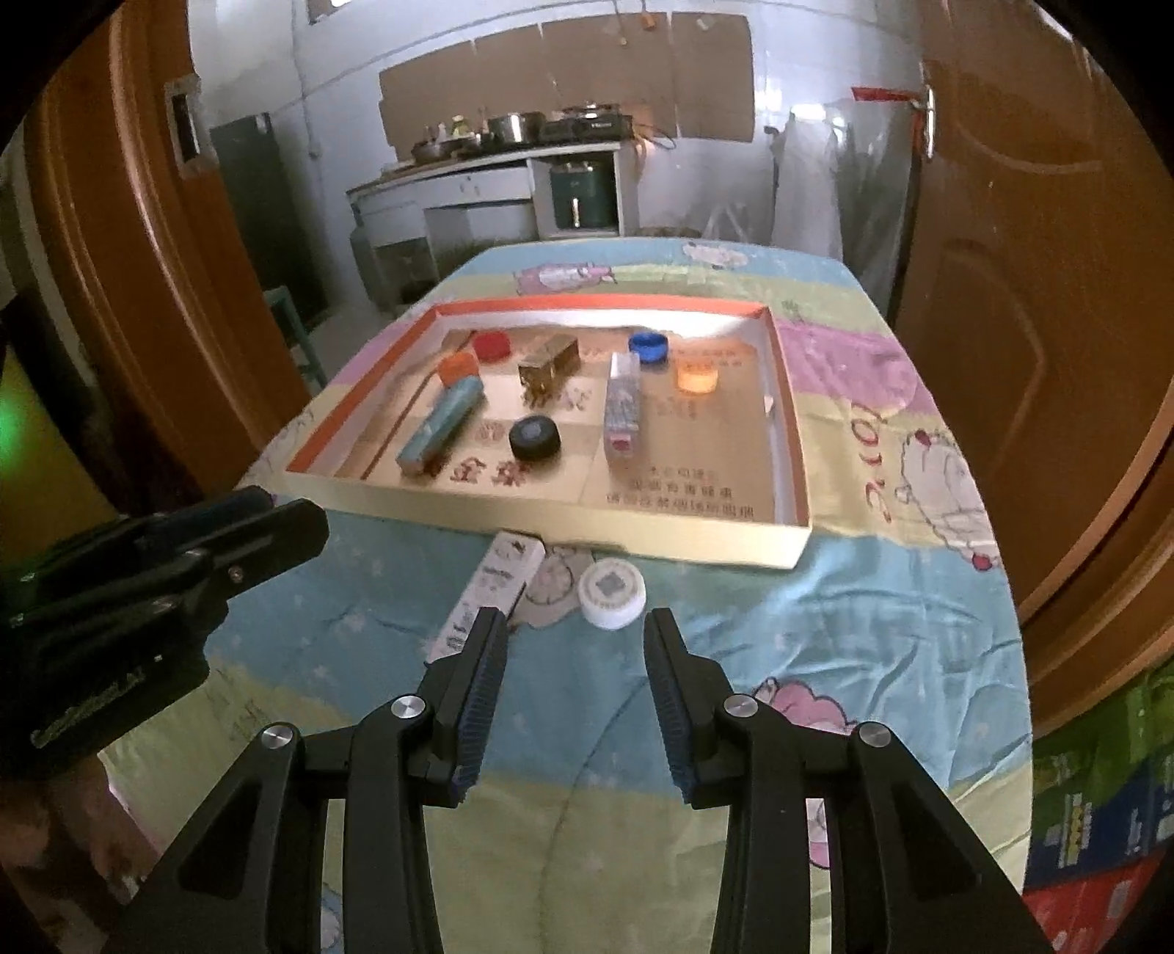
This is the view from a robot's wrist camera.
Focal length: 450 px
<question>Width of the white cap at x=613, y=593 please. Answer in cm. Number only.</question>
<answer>2.9</answer>
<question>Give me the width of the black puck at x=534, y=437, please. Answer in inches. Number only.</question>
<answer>1.2</answer>
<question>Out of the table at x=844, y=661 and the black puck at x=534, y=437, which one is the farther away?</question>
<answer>black puck</answer>
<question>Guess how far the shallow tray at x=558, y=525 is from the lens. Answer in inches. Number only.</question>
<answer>8.3</answer>
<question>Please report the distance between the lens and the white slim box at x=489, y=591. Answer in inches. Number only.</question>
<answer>7.9</answer>
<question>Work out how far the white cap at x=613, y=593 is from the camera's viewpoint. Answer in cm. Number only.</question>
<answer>19.0</answer>
